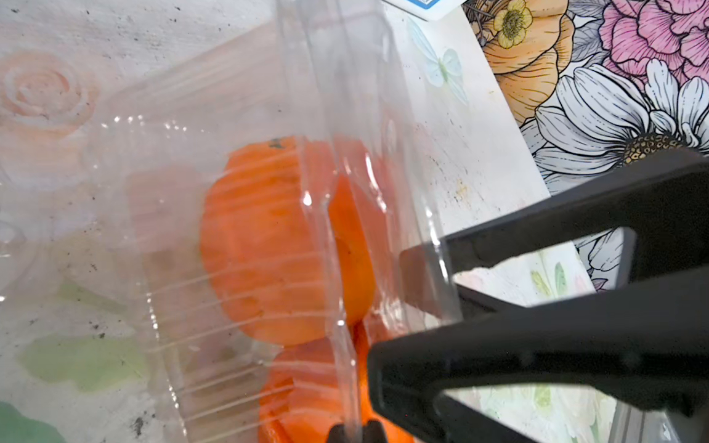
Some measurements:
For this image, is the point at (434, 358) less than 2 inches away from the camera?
no

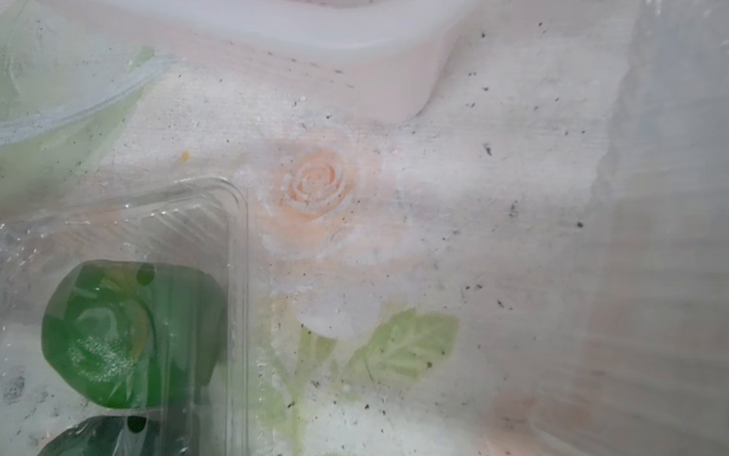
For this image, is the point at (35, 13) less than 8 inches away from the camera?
no

